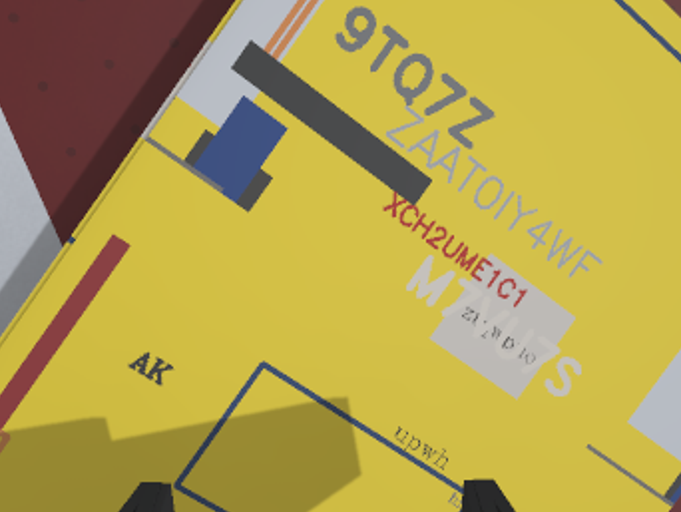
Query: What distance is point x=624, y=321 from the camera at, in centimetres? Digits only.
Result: 12.8
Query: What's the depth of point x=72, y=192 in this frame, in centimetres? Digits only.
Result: 12.0
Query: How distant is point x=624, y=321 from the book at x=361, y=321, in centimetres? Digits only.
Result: 5.0
